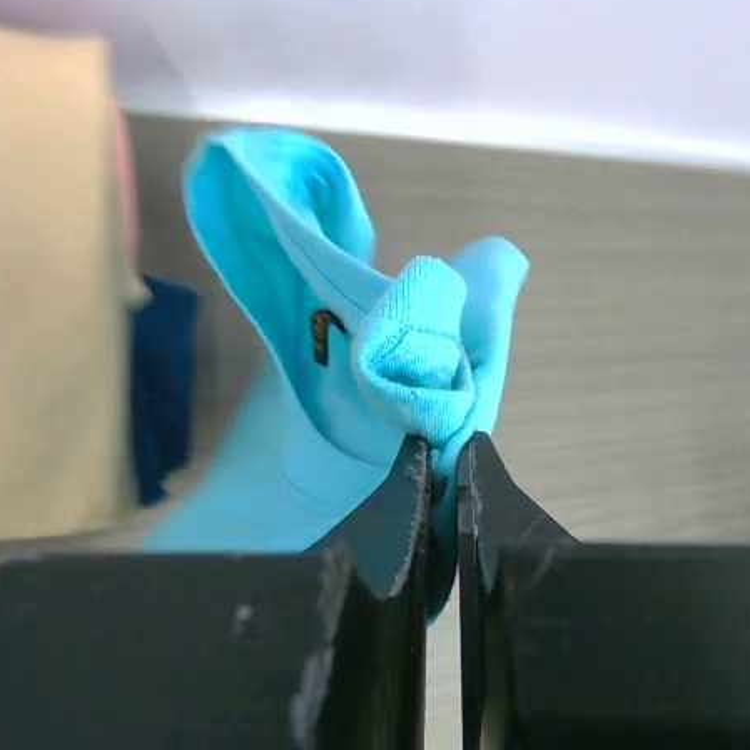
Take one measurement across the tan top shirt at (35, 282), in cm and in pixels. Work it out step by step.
True span ≈ 22.0 cm
Opposite edges: (35, 35), (35, 535)
Span in the image = 535 - 35 = 500 px
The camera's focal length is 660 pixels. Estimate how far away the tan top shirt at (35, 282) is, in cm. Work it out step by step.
Distance = focal length · true span / span in the image = 660 · 22.0 / 500 = 29.0 cm
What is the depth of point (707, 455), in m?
0.550
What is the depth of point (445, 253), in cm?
48.7
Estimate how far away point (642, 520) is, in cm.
51.6
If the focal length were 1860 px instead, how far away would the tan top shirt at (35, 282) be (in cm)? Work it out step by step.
Distance = focal length · true span / span in the image = 1860 · 22.0 / 500 = 81.8 cm
